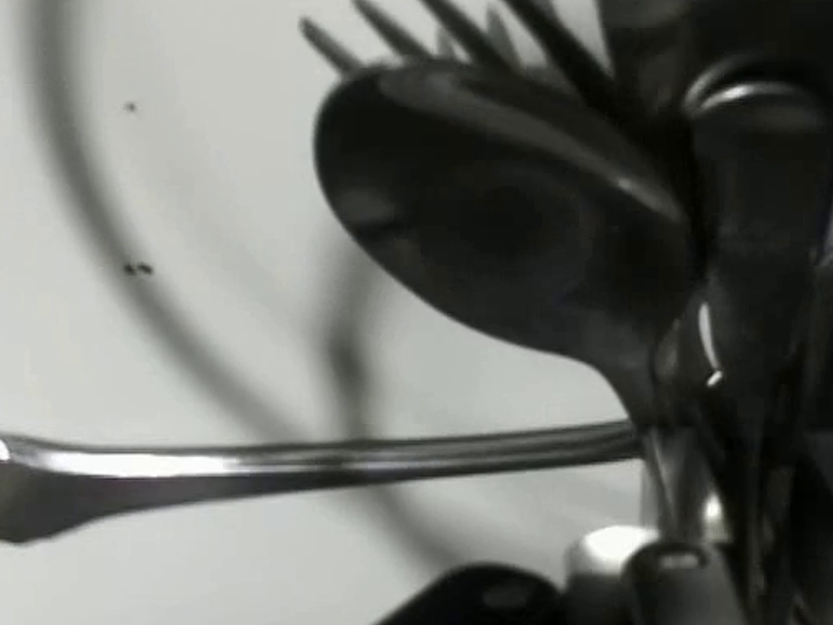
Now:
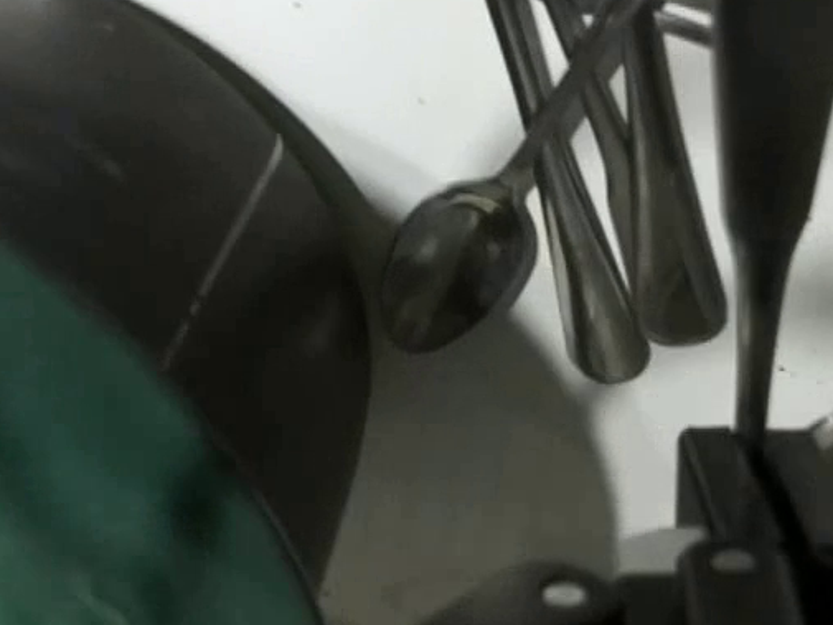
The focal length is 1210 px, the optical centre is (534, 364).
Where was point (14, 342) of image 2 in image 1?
out of view
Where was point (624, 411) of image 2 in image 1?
out of view
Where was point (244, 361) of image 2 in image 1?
out of view
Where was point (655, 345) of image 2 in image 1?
out of view
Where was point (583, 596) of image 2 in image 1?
on the gripper
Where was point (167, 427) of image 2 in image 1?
out of view
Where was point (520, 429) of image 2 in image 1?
out of view
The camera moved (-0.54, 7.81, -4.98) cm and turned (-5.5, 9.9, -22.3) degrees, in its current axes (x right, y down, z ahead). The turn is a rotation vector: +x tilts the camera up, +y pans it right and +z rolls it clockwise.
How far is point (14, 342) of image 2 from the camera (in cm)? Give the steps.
Same point in image 1: out of view, so can't triangulate
Depth by eye ~ 15.0 cm
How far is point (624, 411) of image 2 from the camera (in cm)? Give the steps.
Same point in image 1: out of view, so can't triangulate
Depth by eye ~ 30.2 cm
